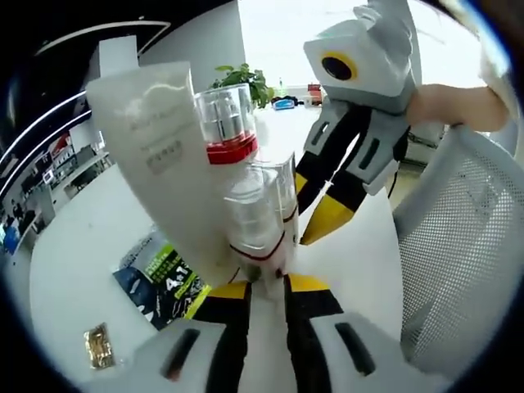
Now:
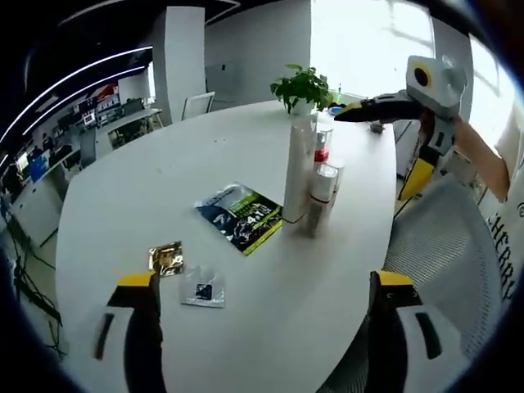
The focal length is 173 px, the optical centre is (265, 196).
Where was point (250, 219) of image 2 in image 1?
[169, 283]
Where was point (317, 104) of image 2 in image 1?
[257, 102]
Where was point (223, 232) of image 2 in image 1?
[142, 308]
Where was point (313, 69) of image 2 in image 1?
[246, 65]
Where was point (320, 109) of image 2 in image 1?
[262, 106]
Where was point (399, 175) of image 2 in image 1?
hidden
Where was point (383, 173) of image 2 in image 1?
hidden
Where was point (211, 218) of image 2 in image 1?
[128, 287]
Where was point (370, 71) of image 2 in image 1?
hidden
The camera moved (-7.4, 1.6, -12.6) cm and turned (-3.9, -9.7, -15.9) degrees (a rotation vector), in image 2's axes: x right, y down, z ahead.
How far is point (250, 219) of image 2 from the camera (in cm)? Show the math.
Match in image 1: (169, 283)
Lens distortion: too large to triangulate
Estimated depth ≈ 30.4 cm
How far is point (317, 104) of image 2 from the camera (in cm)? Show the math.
Match in image 1: (257, 102)
Lens distortion: too large to triangulate
Estimated depth ≈ 94.1 cm
